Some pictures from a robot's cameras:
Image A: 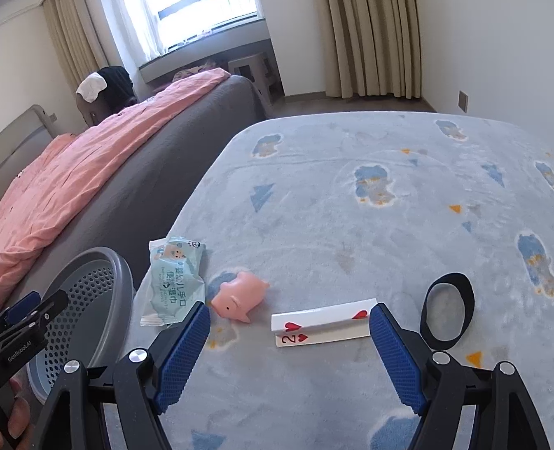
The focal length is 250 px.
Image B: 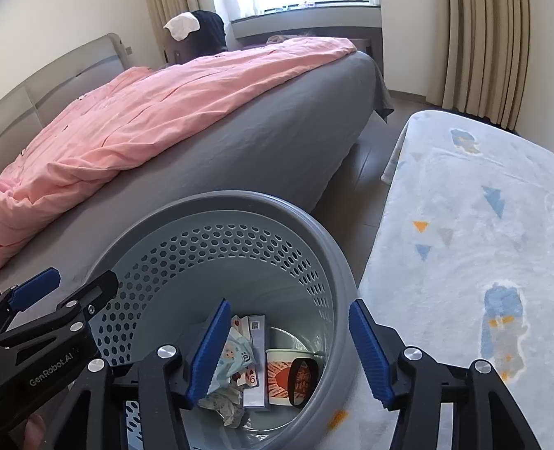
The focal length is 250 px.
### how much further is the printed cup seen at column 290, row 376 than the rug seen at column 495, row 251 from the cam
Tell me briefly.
That's about 12.2 centimetres.

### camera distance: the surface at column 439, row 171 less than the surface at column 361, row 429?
No.

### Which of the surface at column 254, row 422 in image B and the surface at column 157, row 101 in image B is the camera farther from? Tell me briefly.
The surface at column 157, row 101 in image B, I'd say.

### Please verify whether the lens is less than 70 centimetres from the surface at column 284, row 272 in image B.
Yes.

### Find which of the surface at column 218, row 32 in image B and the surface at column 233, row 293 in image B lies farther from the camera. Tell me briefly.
The surface at column 218, row 32 in image B is more distant.

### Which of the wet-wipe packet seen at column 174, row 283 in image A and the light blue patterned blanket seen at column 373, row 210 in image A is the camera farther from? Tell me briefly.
It's the light blue patterned blanket.

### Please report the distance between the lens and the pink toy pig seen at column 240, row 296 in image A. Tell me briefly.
Around 19.9 centimetres.

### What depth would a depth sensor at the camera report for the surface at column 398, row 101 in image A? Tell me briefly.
It's roughly 151.3 centimetres from the lens.

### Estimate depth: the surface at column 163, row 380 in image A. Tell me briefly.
Close to 6.2 centimetres.

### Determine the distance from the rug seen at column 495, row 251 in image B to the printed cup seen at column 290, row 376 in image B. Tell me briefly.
Straight line: 28.2 centimetres.

